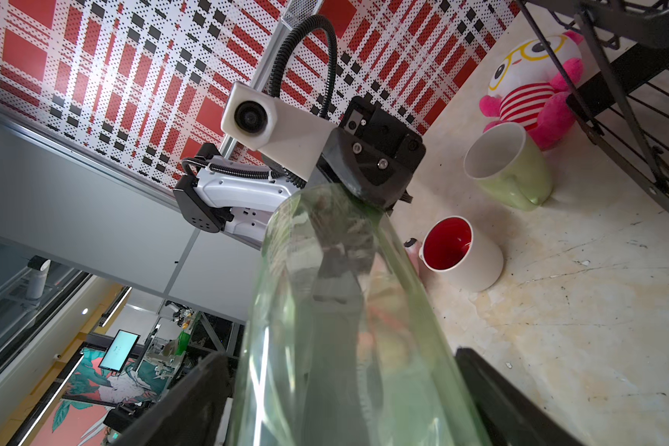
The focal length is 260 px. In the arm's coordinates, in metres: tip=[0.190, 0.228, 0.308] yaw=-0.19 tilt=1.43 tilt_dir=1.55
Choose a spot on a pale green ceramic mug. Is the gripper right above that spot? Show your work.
Pale green ceramic mug: at (515, 189)
Spot straight below the gripper: below the picture
Error right in the picture ≈ 0.085 m
Error up in the picture ≈ 0.241 m
Picture right, in the arm's axes = (cos(yaw), sin(yaw)) = (cos(-0.19), sin(-0.19)) = (0.982, -0.189)
Picture up, in the arm's axes = (-sin(yaw), cos(yaw)) = (0.189, 0.982)
Move = error right × picture right + error up × picture up = 0.085 × (0.982, -0.189) + 0.241 × (0.189, 0.982) = (0.129, 0.221) m
Target = tip + move = (0.190, 0.228) + (0.129, 0.221) = (0.319, 0.449) m
Length of the move = √(0.129² + 0.221²) = 0.256 m
Lined up (within 0.02 m)? 0.256 ≥ 0.02, so no
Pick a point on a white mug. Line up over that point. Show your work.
White mug: at (448, 246)
Spot straight below the gripper: below the picture
Error right in the picture ≈ -0.031 m
Error up in the picture ≈ 0.259 m
Picture right, in the arm's axes = (cos(yaw), sin(yaw)) = (cos(-0.19), sin(-0.19)) = (0.982, -0.189)
Picture up, in the arm's axes = (-sin(yaw), cos(yaw)) = (0.189, 0.982)
Move = error right × picture right + error up × picture up = -0.031 × (0.982, -0.189) + 0.259 × (0.189, 0.982) = (0.019, 0.260) m
Target = tip + move = (0.190, 0.228) + (0.019, 0.260) = (0.209, 0.488) m
Length of the move = √(0.019² + 0.260²) = 0.261 m
Already lined up (within 0.02 m)? 0.261 ≥ 0.02, so no
